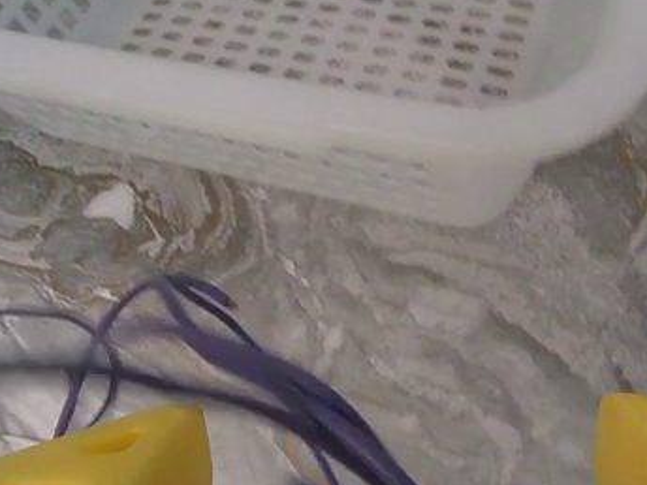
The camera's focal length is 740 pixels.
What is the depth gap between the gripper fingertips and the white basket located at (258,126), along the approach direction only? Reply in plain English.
Looking down the gripper's axis, the fingertips are behind the white basket located at (258,126) by 3 in.
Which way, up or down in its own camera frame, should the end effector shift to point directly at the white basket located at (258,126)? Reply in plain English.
To point straight at the white basket located at (258,126), the robot's hand shifts in its camera picture up.
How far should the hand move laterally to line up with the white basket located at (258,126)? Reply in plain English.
The side offset from the fingertips to the white basket located at (258,126) works out to 1 in left.
